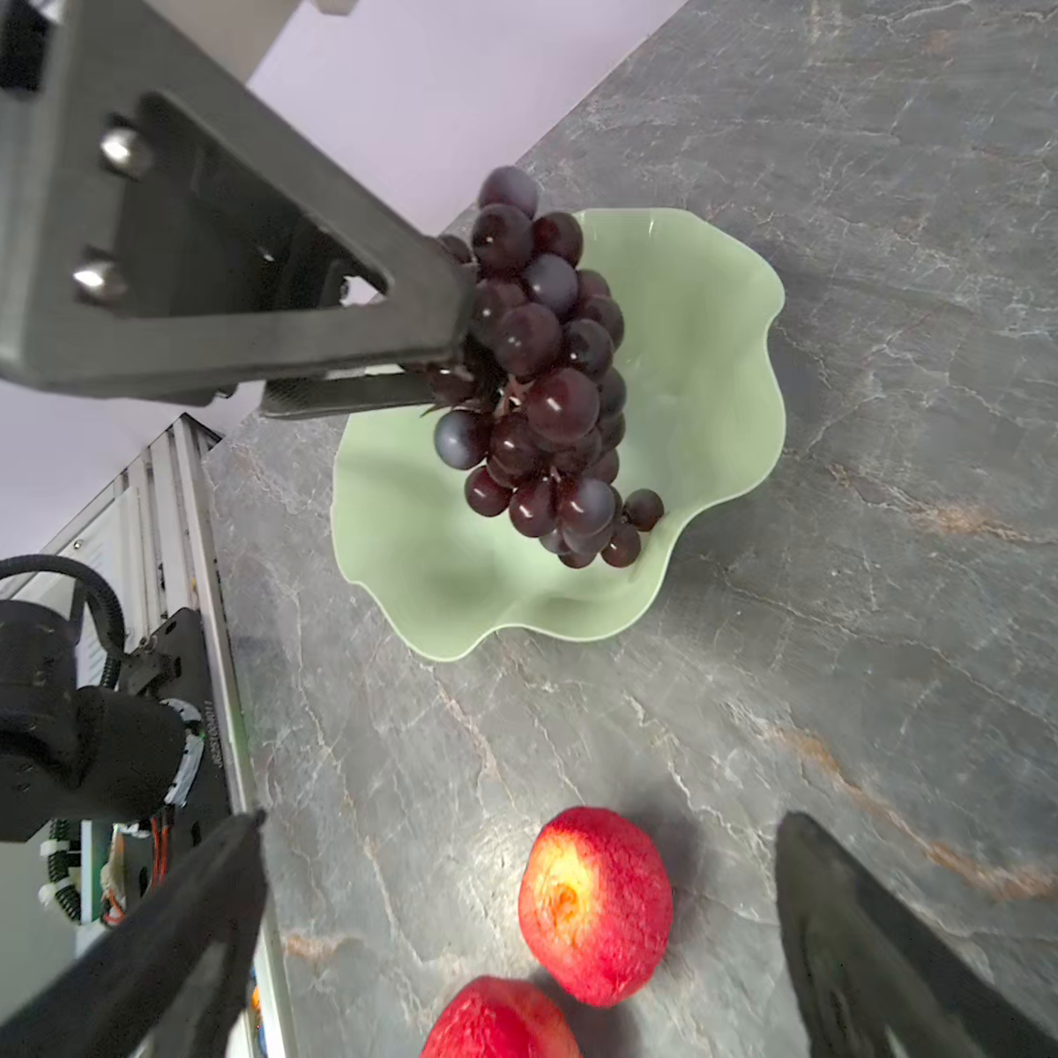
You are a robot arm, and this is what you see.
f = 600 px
Quick one: the red apple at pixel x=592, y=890 narrower than 3.8 centimeters? Return a boolean.

False

Regarding the picture, is the red apple down or up from the pale green fruit bowl at pixel x=458, y=578?

Down.

The pale green fruit bowl at pixel x=458, y=578 is fixed. To meet it, should the red apple go farther from the camera or closer to the camera? Reply with one of those two words.

Farther.

